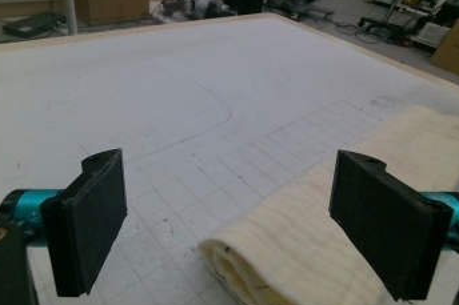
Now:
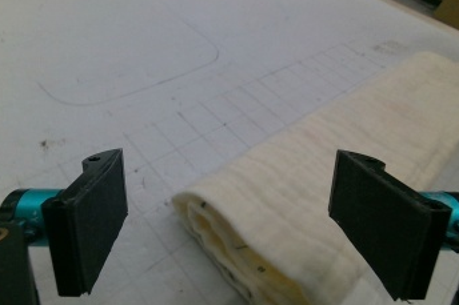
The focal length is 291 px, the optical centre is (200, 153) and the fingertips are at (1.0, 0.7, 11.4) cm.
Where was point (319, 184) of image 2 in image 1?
[326, 230]
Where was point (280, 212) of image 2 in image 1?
[294, 255]
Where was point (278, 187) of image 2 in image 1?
[290, 233]
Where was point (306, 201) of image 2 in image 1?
[316, 246]
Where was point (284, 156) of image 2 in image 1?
[295, 206]
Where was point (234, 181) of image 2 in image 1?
[252, 228]
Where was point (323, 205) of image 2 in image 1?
[331, 249]
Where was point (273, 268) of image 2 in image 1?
out of view
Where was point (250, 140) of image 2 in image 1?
[263, 191]
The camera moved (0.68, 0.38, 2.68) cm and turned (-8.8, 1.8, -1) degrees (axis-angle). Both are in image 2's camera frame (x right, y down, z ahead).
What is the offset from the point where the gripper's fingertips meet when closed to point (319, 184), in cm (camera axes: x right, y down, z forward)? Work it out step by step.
Same point in image 1: (326, 230)
Lens distortion: small
Corrected for the turn = (326, 230) rotated by (8.8, -1.8, 1) degrees = (311, 185)
Parallax in x = 311 - 319 = -8 px, too small to triangulate
Depth ≈ 13.3 cm
Right of the camera = (x - centre x) * depth / focal length = (319 - 200) * 13.3 / 291 = 5.4 cm
Down from the camera = (y - centre y) * depth / focal length = (184 - 153) * 13.3 / 291 = 1.4 cm
Offset = (right, down, depth) - fingertips = (5.4, 1.4, 13.3) - (1.0, 0.7, 11.4) = (4.4, 0.7, 1.9) cm
Is that point where the fingertips would close? no
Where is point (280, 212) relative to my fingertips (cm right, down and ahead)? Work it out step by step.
Same point in image 1: (294, 255)
Lens distortion: small
Corrected for the turn = (294, 255) rotated by (8.8, -1.8, 1) degrees = (279, 208)
Parallax in y = 208 - 212 = -4 px, too small to triangulate
Depth ≈ 12.3 cm
Right of the camera = (x - centre x) * depth / focal length = (280 - 200) * 12.3 / 291 = 3.4 cm
Down from the camera = (y - centre y) * depth / focal length = (212 - 153) * 12.3 / 291 = 2.5 cm
Offset = (right, down, depth) - fingertips = (3.4, 2.5, 12.3) - (1.0, 0.7, 11.4) = (2.4, 1.8, 0.9) cm
Is that point where the fingertips would close? no
